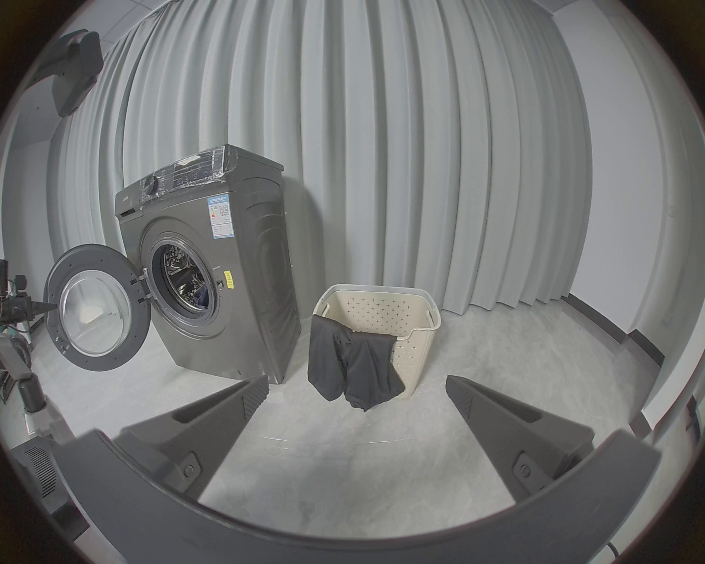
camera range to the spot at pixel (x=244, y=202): 46.3 centimetres.
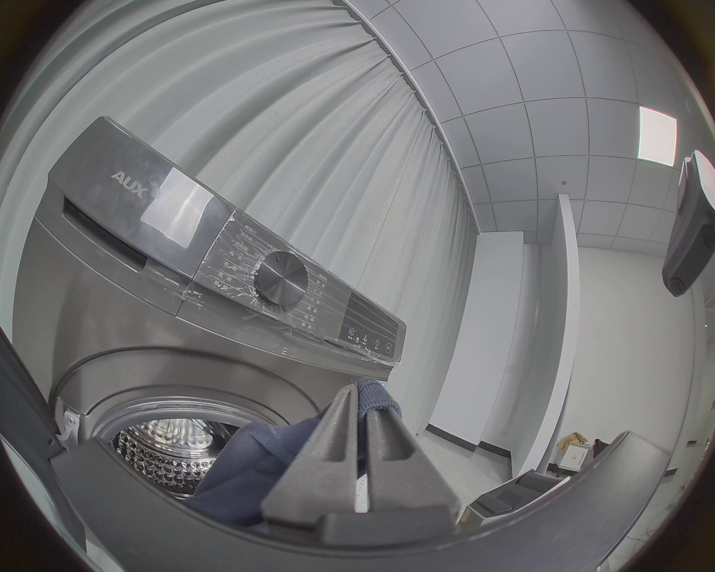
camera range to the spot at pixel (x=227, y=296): 16.4 centimetres.
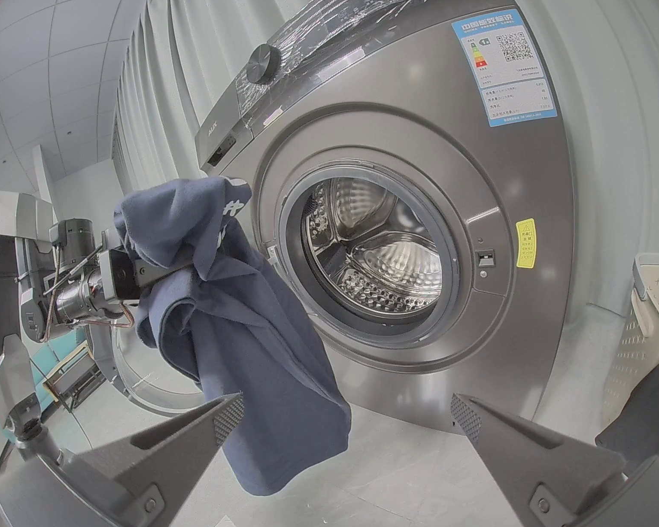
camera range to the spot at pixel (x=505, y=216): 18.9 centimetres.
